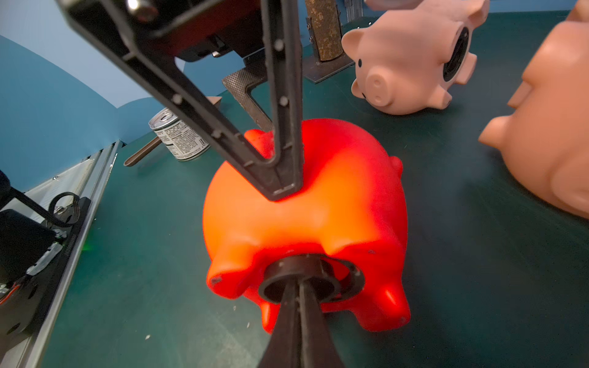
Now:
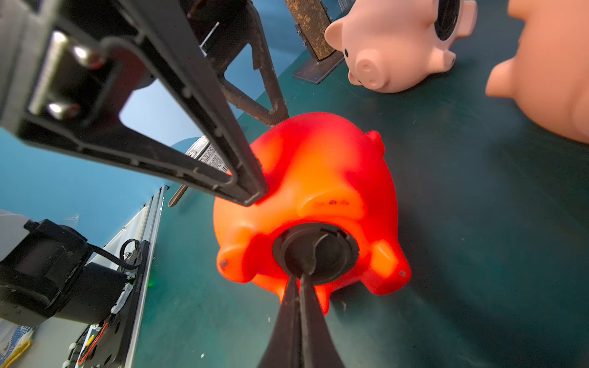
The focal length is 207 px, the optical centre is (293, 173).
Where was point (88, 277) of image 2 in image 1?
[4, 228]
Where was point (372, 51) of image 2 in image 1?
[387, 70]
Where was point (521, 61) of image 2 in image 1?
[518, 119]
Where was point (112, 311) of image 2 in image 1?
[29, 272]
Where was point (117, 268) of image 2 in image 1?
[41, 221]
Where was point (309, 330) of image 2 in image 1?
on the gripper
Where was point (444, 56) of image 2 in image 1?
[444, 96]
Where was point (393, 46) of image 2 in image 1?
[405, 71]
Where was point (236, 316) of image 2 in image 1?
[196, 299]
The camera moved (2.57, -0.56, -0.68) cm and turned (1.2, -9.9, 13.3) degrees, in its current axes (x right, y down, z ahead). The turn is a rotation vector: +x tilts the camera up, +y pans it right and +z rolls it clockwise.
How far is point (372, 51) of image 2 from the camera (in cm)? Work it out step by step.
Same point in image 1: (387, 70)
Lens distortion: small, but non-square pixels can throw off triangulation
Depth ~ 19.9 cm
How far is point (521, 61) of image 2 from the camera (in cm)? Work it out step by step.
Same point in image 1: (518, 119)
Lens distortion: small, but non-square pixels can throw off triangulation
Depth ~ 11.0 cm
